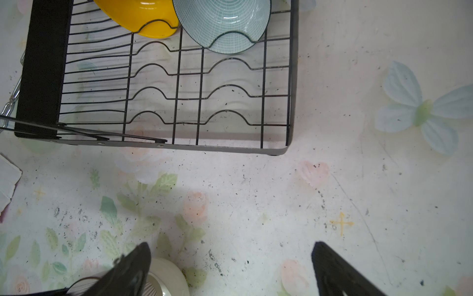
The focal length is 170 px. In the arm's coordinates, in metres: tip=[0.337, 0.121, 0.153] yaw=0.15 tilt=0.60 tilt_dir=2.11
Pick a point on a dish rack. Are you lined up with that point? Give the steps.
Dish rack: pixel (114, 87)
Spot straight below the gripper: (255, 204)
Error right in the image: about -0.250 m
Error up in the image: about 0.183 m
Image right, in the arm's axes = (cos(yaw), sin(yaw)) = (cos(0.15), sin(0.15)) = (0.989, 0.149)
Image up, in the arm's axes = (-sin(yaw), cos(yaw)) = (-0.149, 0.989)
Move = error right * image right + error up * image up = -0.250 * (0.989, 0.149) + 0.183 * (-0.149, 0.989) = (-0.275, 0.144) m
Target = tip + move = (0.337, 0.121) + (-0.275, 0.144) = (0.062, 0.265) m
Length of the move = sqrt((-0.275)^2 + 0.144^2) = 0.310 m
Lined up (within 0.02 m)? 0.310 >= 0.02, so no
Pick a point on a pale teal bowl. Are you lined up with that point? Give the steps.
Pale teal bowl: pixel (225, 25)
Spot straight below the gripper: (255, 204)
Error right in the image: about -0.036 m
Error up in the image: about 0.235 m
Image right, in the arm's axes = (cos(yaw), sin(yaw)) = (cos(0.15), sin(0.15)) = (0.989, 0.149)
Image up, in the arm's axes = (-sin(yaw), cos(yaw)) = (-0.149, 0.989)
Move = error right * image right + error up * image up = -0.036 * (0.989, 0.149) + 0.235 * (-0.149, 0.989) = (-0.071, 0.227) m
Target = tip + move = (0.337, 0.121) + (-0.071, 0.227) = (0.266, 0.348) m
Length of the move = sqrt((-0.071)^2 + 0.227^2) = 0.238 m
Lined up (within 0.02 m)? 0.238 >= 0.02, so no
